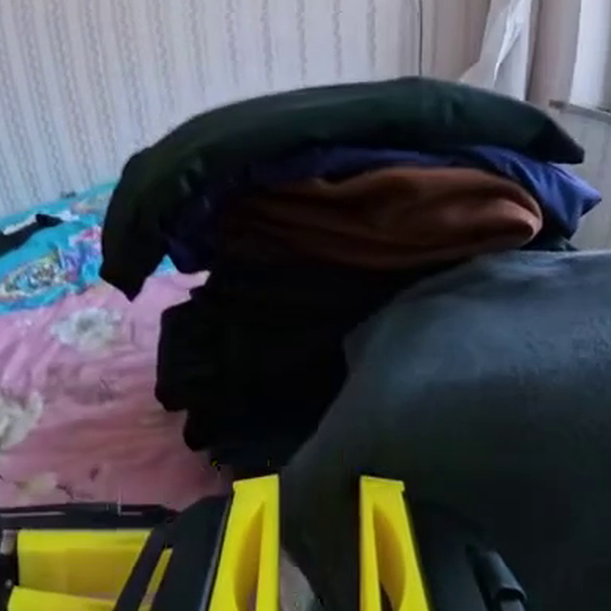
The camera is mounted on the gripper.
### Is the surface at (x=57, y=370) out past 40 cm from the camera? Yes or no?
yes

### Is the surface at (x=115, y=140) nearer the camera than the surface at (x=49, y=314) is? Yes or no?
no

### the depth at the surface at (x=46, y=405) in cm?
63.2

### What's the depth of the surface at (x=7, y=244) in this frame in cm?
134.8

